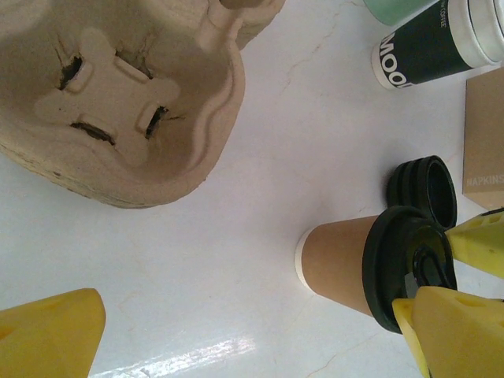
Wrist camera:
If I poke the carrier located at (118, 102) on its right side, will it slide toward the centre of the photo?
no

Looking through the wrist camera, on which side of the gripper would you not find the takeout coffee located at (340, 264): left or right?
left

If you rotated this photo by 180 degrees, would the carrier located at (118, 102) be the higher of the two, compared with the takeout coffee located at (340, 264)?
no

